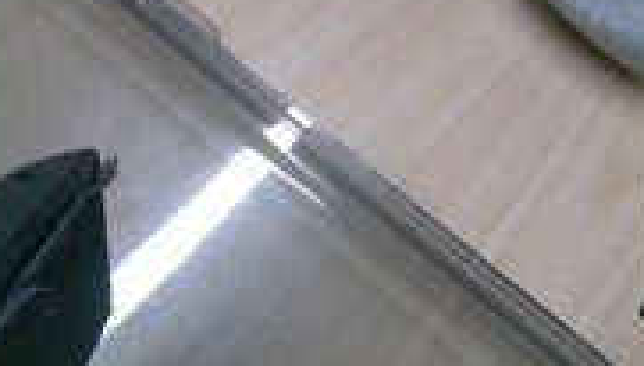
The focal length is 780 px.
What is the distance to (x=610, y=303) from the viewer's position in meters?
0.163

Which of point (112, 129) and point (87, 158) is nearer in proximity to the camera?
point (87, 158)

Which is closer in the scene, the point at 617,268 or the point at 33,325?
the point at 33,325

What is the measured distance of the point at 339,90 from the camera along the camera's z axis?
0.578 feet

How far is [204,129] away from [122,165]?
0.019 meters

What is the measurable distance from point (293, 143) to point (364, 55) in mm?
33

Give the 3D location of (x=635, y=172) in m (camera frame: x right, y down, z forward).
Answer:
(0.074, -0.003, 0.183)

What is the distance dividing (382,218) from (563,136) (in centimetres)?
5.4

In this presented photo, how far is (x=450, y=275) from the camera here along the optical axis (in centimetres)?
15.7

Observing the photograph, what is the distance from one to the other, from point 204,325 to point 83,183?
5.6cm

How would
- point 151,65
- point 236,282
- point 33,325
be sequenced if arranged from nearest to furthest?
point 33,325 → point 236,282 → point 151,65

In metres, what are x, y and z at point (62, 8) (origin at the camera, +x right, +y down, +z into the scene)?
(-0.058, -0.039, 0.169)

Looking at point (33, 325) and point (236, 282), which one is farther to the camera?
point (236, 282)

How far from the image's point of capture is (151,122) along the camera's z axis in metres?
0.160

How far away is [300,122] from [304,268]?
0.034m

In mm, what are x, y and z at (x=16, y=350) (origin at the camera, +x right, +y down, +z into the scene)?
(-28, 15, 71)

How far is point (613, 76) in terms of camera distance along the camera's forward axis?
198mm

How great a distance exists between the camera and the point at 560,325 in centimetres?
15.6

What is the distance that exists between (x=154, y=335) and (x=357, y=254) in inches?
1.68

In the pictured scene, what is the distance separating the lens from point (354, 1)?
191 millimetres

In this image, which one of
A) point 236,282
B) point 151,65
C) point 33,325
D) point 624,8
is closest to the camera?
point 33,325

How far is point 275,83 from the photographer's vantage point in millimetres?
173

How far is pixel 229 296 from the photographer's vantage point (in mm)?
145
